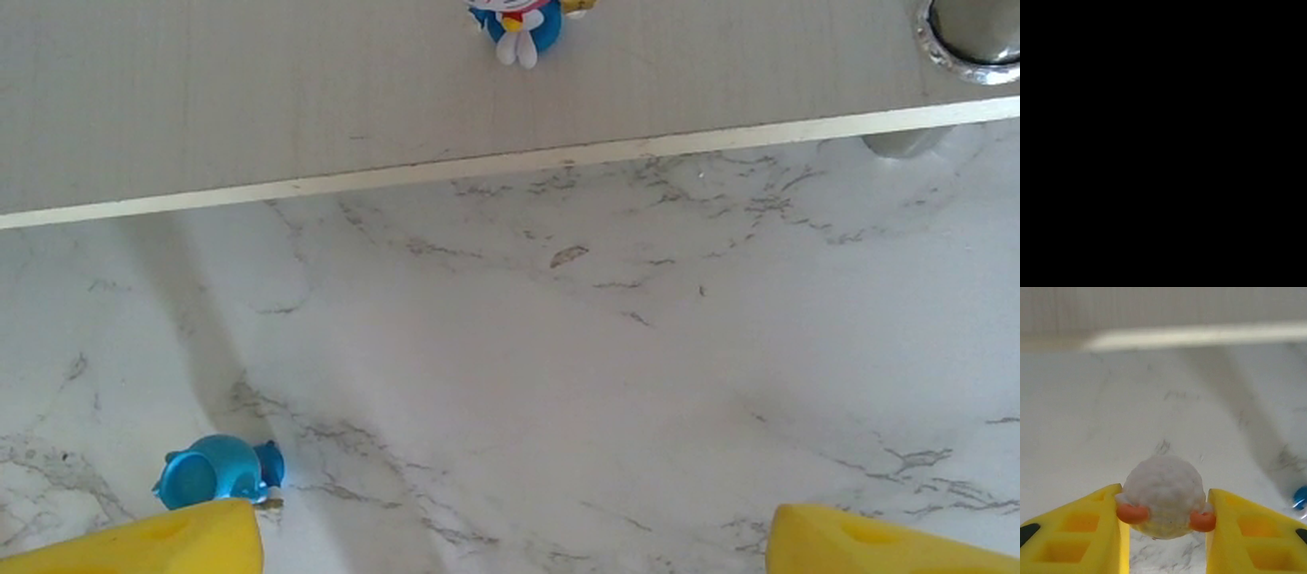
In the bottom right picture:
Q: What's the camera's distance to the white toy at (x=1163, y=478)?
a: 12 cm
b: 8 cm
A: b
Q: i need the depth for the surface at (x=1161, y=443)
a: 27 cm
b: 16 cm
A: b
Q: I need to know which of the surface at (x=1231, y=393) and the surface at (x=1022, y=530) is farther from the camera.
a: the surface at (x=1022, y=530)
b: the surface at (x=1231, y=393)
A: b
Q: Measured from the camera, is the table at (x=1065, y=418) farther than the surface at (x=1287, y=525)?
a: No
b: Yes
A: b
Q: Find the distance between the surface at (x=1048, y=385) and the camera.
a: 16 cm
b: 8 cm
A: a
Q: how far is it the table at (x=1065, y=418) to the white toy at (x=1163, y=478)
a: 22 cm
b: 5 cm
c: 10 cm
A: c
Q: Let me check the distance from the surface at (x=1276, y=478) to the surface at (x=1161, y=443).
a: 8 cm
b: 15 cm
A: a
